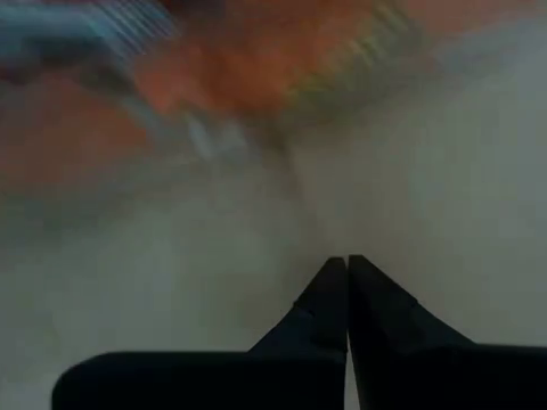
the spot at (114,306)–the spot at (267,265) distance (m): 0.054
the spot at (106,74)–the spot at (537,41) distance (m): 0.138
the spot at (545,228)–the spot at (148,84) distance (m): 0.133
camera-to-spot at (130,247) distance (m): 0.127
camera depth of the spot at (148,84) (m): 0.126
